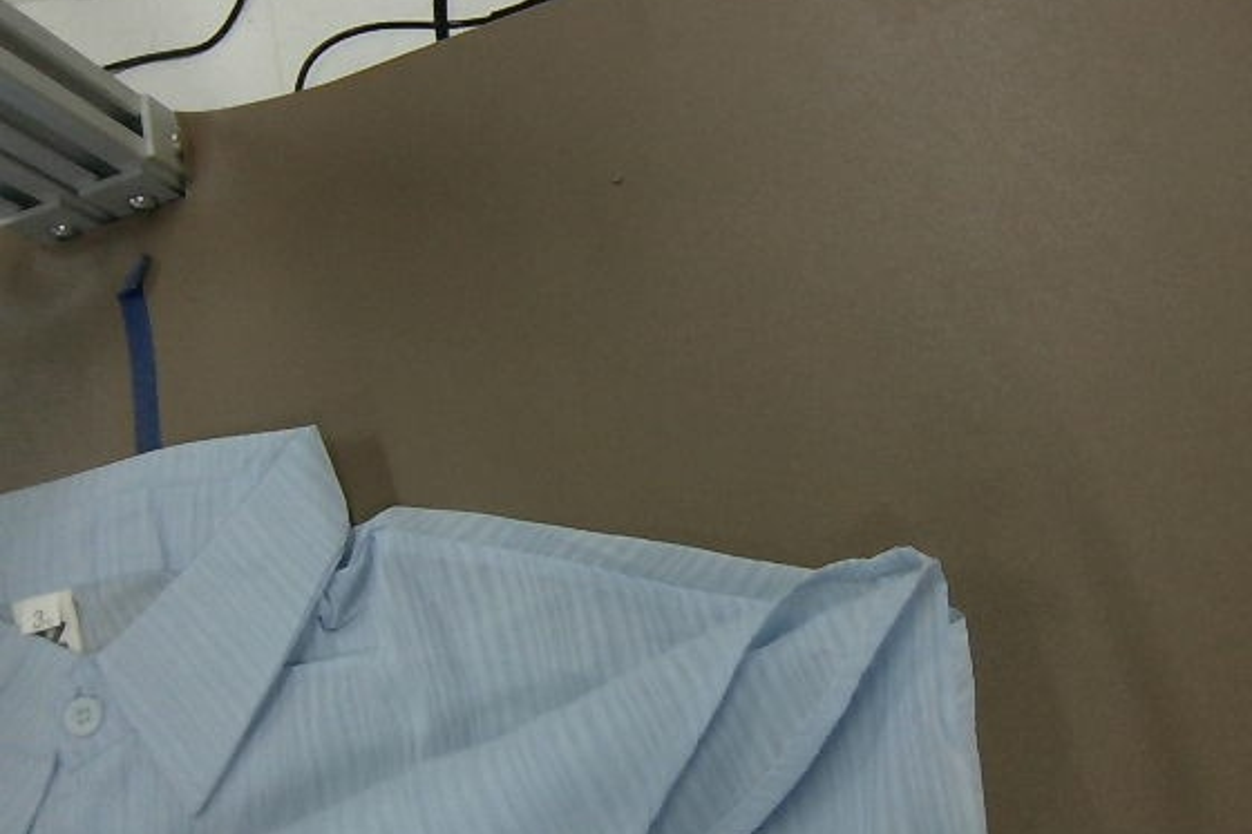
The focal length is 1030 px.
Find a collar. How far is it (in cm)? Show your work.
Position in the image: (240, 517)
Opposite edges: (174, 448), (174, 788)
Apparent span = 788 - 448 = 340 px
Actual span ≈ 11.0 cm
Distance from the camera = focal length · actual span / apparent span = 1030 · 11.0 / 340 = 33.3 cm
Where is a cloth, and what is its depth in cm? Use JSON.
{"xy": [410, 712], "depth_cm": 31.5}
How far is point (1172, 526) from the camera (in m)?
0.287
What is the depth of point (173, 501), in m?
0.350
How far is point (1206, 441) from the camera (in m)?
0.291
